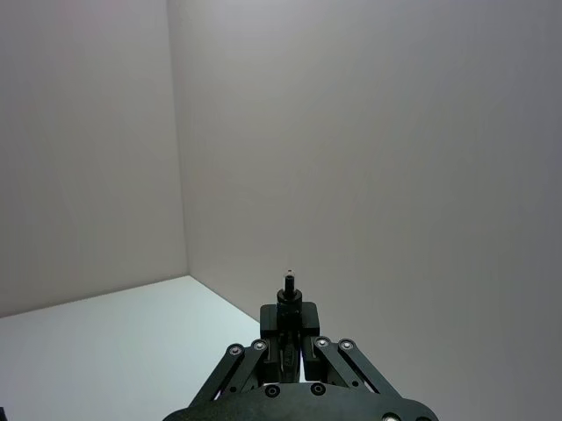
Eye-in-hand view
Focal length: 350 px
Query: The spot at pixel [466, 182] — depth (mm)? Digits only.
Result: 336
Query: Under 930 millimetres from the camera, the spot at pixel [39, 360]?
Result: yes
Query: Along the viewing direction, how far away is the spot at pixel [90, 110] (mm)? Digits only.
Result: 731
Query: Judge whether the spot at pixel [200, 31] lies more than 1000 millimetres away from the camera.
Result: no
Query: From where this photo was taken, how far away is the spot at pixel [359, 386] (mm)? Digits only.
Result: 118
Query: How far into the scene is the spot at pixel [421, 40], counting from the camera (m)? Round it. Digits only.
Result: 0.35
